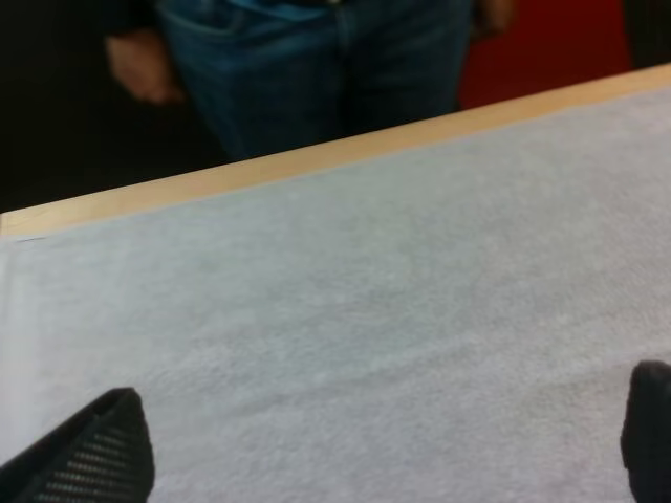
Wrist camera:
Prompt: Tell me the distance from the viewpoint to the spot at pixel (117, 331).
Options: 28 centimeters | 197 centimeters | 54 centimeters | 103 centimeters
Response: 54 centimeters

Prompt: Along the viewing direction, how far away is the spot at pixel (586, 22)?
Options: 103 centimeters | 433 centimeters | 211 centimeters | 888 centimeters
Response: 103 centimeters

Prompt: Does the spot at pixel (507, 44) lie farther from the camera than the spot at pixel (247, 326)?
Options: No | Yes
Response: Yes

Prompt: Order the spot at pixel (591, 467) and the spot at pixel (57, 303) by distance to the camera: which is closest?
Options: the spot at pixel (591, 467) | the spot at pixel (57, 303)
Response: the spot at pixel (591, 467)

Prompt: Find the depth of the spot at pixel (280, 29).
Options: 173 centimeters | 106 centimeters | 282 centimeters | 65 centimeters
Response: 65 centimeters

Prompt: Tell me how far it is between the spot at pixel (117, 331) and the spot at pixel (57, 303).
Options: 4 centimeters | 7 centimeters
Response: 7 centimeters

